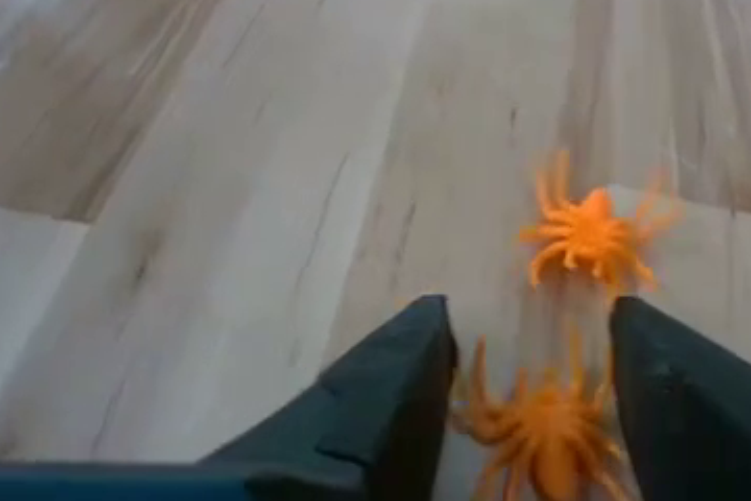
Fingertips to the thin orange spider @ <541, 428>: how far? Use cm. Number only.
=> 1.7
